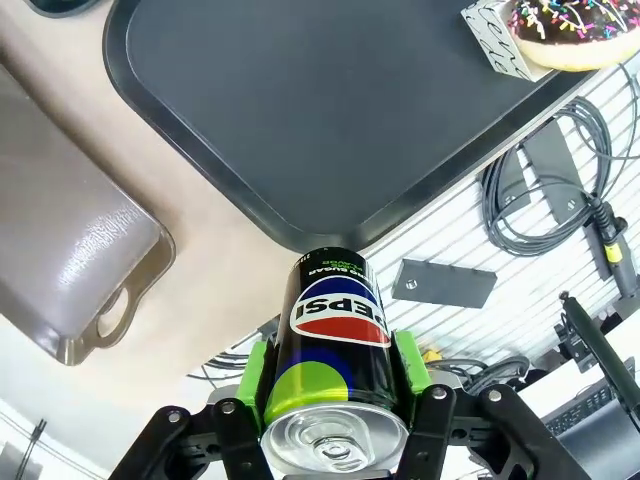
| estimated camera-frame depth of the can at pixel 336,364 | 4.3in. |
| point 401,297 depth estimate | 19.7in. |
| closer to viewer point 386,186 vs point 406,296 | Point 386,186. |
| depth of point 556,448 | 2.7in. |
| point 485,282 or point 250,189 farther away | Point 485,282. |
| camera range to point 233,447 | 3.3in. |
